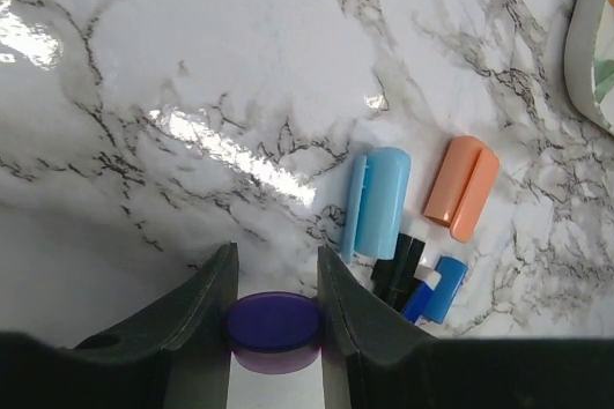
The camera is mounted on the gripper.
Teleop here, how wide is the orange cap @ (471, 166) so I can set the jaws? Use meters. No need to be exact. Answer: 0.02
So how long's the orange cap @ (471, 166)? Use meters. No need to be exact. Answer: 0.04
Which is further into the scene, the orange cap @ (471, 166) or the leaf-print tray? Answer: leaf-print tray
Estimate the real-world distance between the leaf-print tray @ (609, 89) and the orange cap @ (471, 166). Use meters. No need to be exact. Answer: 0.15
